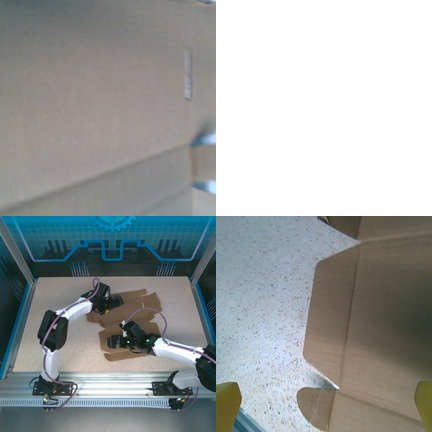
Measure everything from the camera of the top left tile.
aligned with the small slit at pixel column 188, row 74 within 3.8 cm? no
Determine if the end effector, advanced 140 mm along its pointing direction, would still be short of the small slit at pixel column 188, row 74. yes
